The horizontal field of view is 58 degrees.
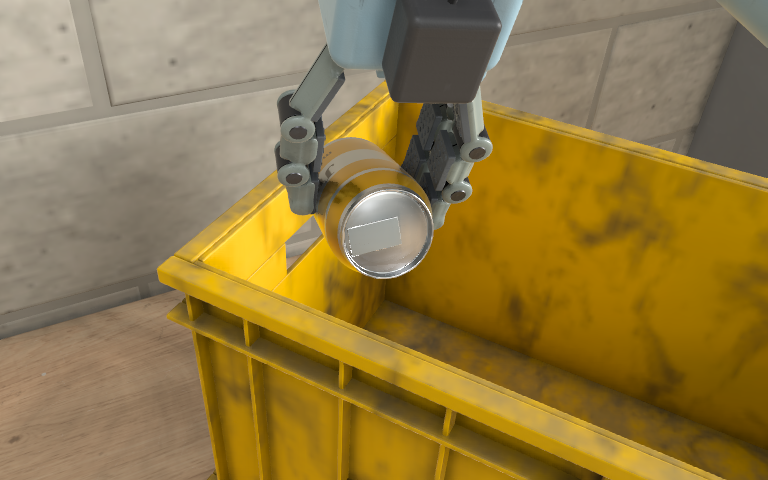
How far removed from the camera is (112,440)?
675mm

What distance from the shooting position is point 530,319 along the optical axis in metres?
0.741

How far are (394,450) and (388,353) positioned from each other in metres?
0.098

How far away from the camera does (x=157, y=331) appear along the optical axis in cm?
78.9

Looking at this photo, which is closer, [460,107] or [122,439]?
[460,107]

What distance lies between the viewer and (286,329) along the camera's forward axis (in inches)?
16.23

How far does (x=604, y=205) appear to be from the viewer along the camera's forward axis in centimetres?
62.5

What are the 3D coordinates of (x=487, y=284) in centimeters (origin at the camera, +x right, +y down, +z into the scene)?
(11.1, 4.8, 74.2)

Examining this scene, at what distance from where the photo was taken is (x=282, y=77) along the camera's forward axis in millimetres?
754

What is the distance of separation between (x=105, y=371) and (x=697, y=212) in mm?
608

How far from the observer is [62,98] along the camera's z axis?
2.152ft

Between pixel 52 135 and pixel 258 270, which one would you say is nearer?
pixel 258 270

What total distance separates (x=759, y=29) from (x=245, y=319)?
0.325m

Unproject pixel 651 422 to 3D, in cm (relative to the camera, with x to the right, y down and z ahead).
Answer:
(27.5, 18.8, 71.1)

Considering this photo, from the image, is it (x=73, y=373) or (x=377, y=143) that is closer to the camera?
(x=377, y=143)

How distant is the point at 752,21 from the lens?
180mm

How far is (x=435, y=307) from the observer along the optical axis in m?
0.799

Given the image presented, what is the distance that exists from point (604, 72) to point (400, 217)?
0.785 m

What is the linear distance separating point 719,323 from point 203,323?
0.464 m

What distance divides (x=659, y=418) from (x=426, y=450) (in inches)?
14.96

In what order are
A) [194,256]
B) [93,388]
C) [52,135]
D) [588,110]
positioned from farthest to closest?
1. [588,110]
2. [93,388]
3. [52,135]
4. [194,256]

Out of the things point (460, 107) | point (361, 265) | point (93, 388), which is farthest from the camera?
point (93, 388)

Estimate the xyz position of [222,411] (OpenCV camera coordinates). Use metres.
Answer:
(-0.126, 0.134, 0.540)
